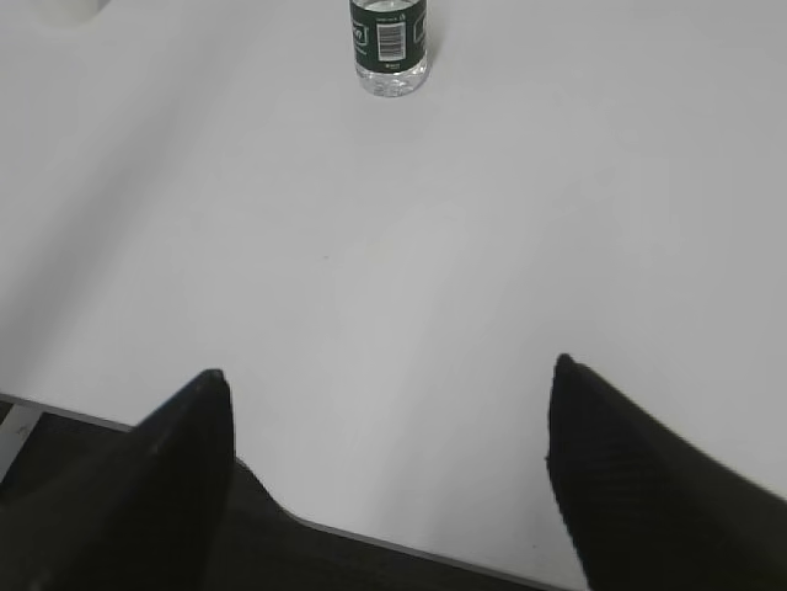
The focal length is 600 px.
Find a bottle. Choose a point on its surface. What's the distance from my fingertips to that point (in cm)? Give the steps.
Where the fingertips would meet: pixel (390, 401), depth ≈ 12.1 cm
Bottle: pixel (389, 27), depth ≈ 42.8 cm
Forward = object depth − fingertip depth = 42.8 − 12.1 = 30.7 cm
Right of the fingertips ≈ -0.4 cm
Down from the fingertips ≈ -19.9 cm
Straight-line distance = √(forward² + right² + down²) = √(30.7² + (-0.4)² + (-19.9)²) = 36.6 cm
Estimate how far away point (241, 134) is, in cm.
45.7
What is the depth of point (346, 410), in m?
0.322
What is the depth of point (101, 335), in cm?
35.5
